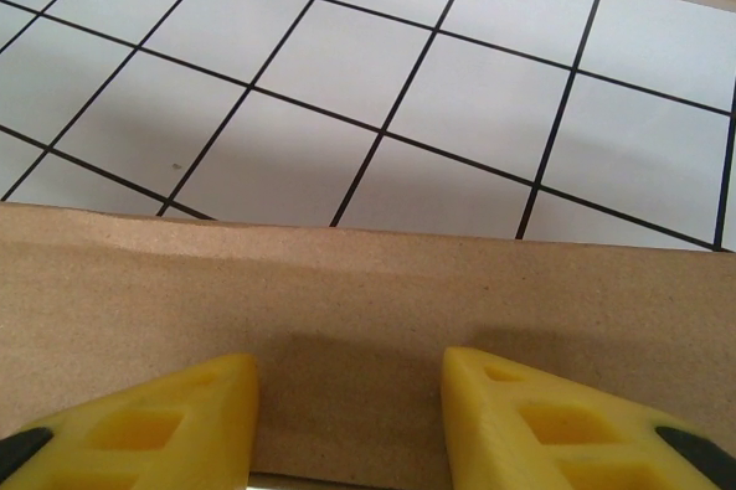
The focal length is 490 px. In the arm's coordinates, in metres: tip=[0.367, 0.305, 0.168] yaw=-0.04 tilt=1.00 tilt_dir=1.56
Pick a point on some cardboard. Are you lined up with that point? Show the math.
Cardboard: pixel (72, 305)
Where the gripper would land, going straight down: (349, 379)
Error right in the image ≈ -0.059 m
Error up in the image ≈ 0.016 m
Image right, in the arm's axes = (cos(yaw), sin(yaw)) = (cos(-0.04), sin(-0.04)) = (0.999, -0.040)
Image up, in the arm's axes = (-sin(yaw), cos(yaw)) = (0.040, 0.999)
Move = error right * image right + error up * image up = -0.059 * (0.999, -0.040) + 0.016 * (0.040, 0.999) = (-0.058, 0.018) m
Target = tip + move = (0.367, 0.305) + (-0.058, 0.018) = (0.309, 0.323) m
Distance to move = sqrt((-0.058)^2 + 0.018^2) = 0.061 m
Lined up (within 0.02 m)? 0.061 >= 0.02, so no
